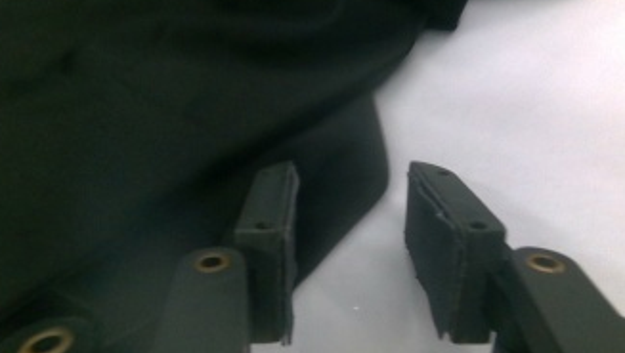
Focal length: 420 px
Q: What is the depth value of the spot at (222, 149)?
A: 131 mm
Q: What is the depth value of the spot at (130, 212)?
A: 120 mm
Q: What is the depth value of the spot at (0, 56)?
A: 159 mm
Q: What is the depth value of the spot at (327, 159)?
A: 124 mm
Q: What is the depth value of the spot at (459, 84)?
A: 150 mm
